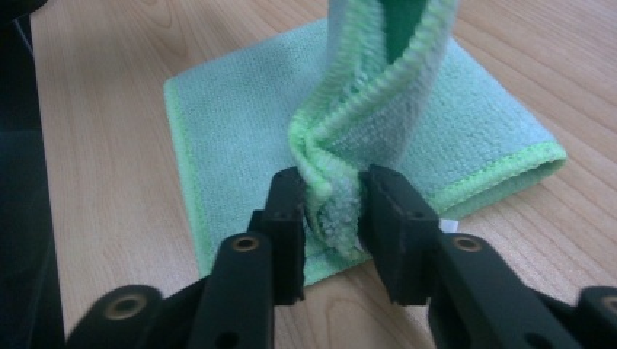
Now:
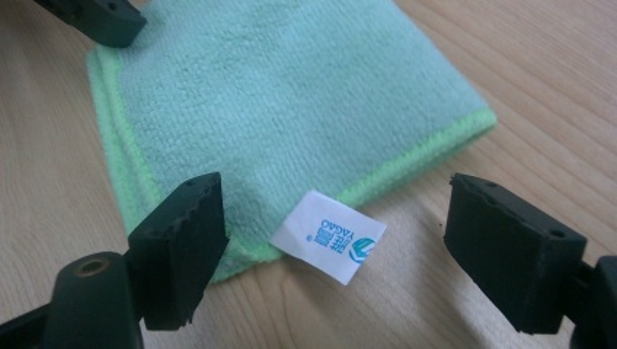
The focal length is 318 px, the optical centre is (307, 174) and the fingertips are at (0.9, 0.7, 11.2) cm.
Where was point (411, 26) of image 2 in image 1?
[477, 63]
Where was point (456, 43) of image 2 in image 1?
[521, 72]
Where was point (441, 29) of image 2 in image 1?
[504, 58]
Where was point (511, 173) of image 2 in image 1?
[583, 216]
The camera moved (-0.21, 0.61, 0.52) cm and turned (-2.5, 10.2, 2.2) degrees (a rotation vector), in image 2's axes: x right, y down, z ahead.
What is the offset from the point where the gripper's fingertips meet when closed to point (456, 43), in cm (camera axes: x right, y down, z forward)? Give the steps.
In image 1: (521, 72)
Lens distortion: small
With the camera's turn undone = (521, 72) rotated by (2.5, -10.2, -2.2) degrees = (445, 60)
Parallax in y = 60 - 43 = 17 px
Pixels from centre = 60 - 174 = -114 px
Depth = (focal length × move down - pixels from centre × move ahead) / parallax = (318 × 0.61 - (-114) × 0.52) / 17 = (193.98 - (-59.28)) / 17 = 253.26 / 17 = 14.9 cm
Right of the camera = (x - centre x) × depth / focal length = (456 - 307) × 14.9 / 318 = 7.0 cm
Down from the camera = (y - centre y) × depth / focal length = (43 - 174) × 14.9 / 318 = -6.1 cm
From the fingertips = (right, down, depth) - fingertips = (7.0, -6.1, 14.9) - (0.9, 0.7, 11.2) = (6.1, -6.8, 3.7) cm
Between the fingers? no
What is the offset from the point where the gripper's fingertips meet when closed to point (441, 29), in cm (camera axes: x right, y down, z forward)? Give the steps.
In image 1: (504, 58)
Lens distortion: small
With the camera's turn undone = (504, 58) rotated by (2.5, -10.2, -2.2) degrees = (431, 47)
Parallax in y = 47 - 29 = 18 px
Pixels from centre = 47 - 174 = -127 px
Depth = (focal length × move down - pixels from centre × move ahead) / parallax = (318 × 0.61 - (-127) × 0.52) / 18 = (193.98 - (-66.04)) / 18 = 260.02 / 18 = 14.4 cm
Right of the camera = (x - centre x) × depth / focal length = (441 - 307) × 14.4 / 318 = 6.1 cm
Down from the camera = (y - centre y) × depth / focal length = (29 - 174) × 14.4 / 318 = -6.6 cm
From the fingertips = (right, down, depth) - fingertips = (6.1, -6.6, 14.4) - (0.9, 0.7, 11.2) = (5.2, -7.3, 3.2) cm
Between the fingers? no
